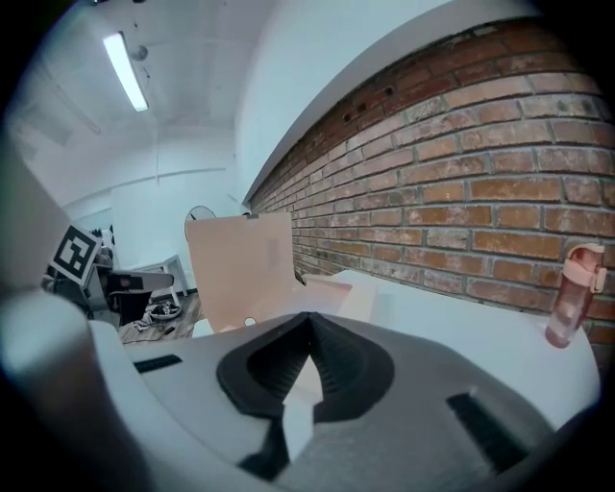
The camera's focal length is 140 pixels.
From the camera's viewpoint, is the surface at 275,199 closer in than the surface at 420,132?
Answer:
No.
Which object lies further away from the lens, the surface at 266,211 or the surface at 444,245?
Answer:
The surface at 266,211.
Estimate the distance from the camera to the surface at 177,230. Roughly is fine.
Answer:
Roughly 1.89 m.
